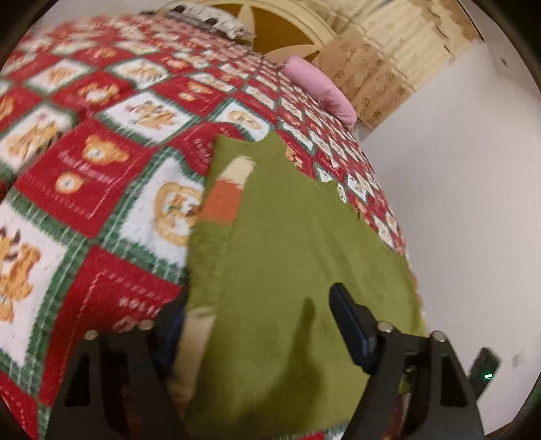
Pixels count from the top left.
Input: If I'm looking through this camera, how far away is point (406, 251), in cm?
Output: The camera is 49.7 cm from point (406, 251).
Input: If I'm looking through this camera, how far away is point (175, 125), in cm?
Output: I'd say 16.8 cm.
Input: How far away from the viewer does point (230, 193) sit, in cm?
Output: The depth is 13.4 cm.
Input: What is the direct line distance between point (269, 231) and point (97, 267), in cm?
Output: I'd say 10.8 cm.
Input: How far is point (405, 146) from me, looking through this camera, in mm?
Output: Close to 1481 mm.
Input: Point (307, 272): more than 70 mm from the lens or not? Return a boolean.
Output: true
